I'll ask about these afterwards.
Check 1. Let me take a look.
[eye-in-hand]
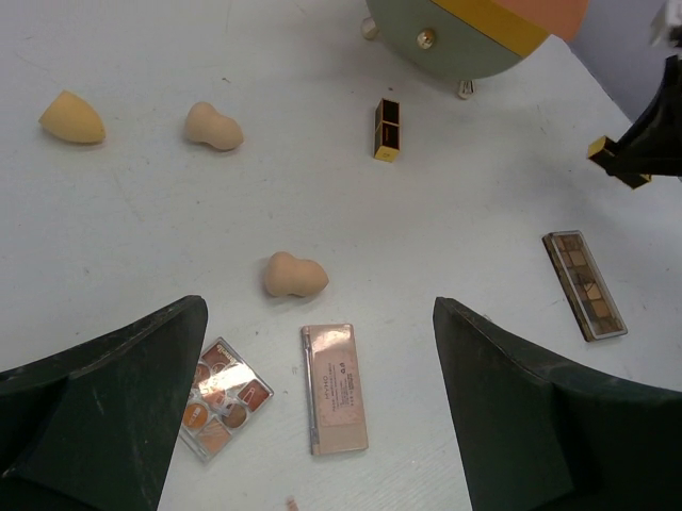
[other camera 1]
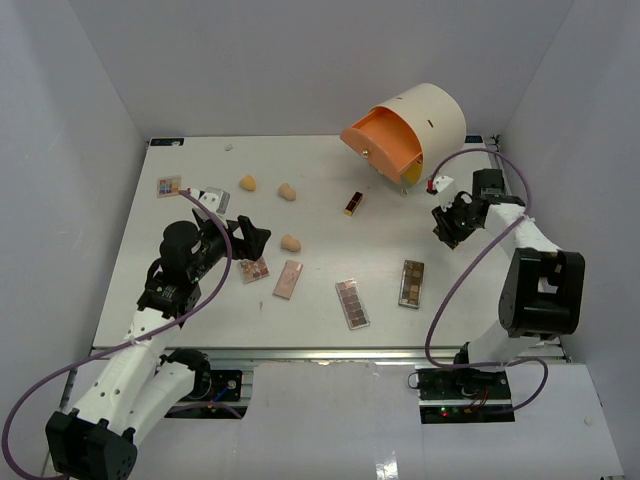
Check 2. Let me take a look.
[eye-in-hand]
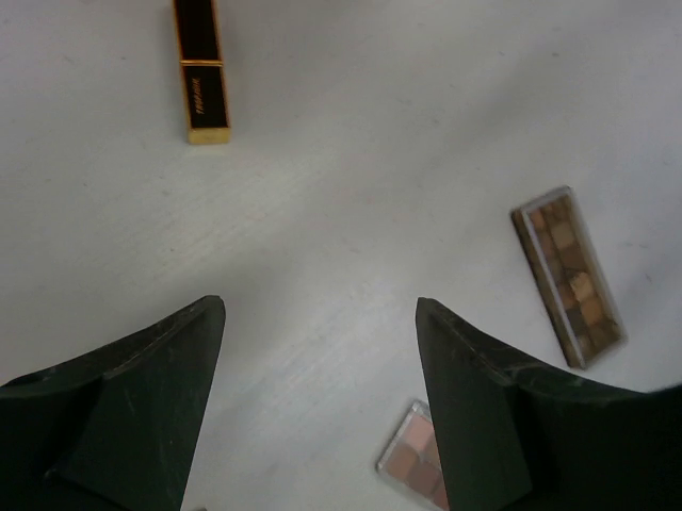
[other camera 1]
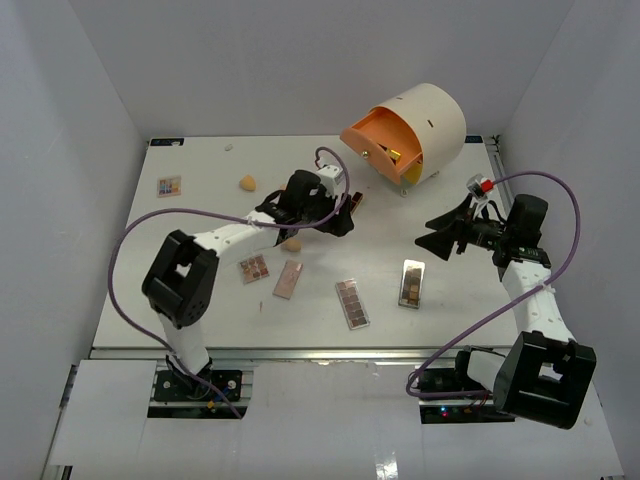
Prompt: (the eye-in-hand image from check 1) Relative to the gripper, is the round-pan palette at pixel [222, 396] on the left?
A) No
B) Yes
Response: B

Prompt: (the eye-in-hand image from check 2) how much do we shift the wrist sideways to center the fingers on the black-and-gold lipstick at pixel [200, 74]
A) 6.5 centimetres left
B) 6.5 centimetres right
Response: A

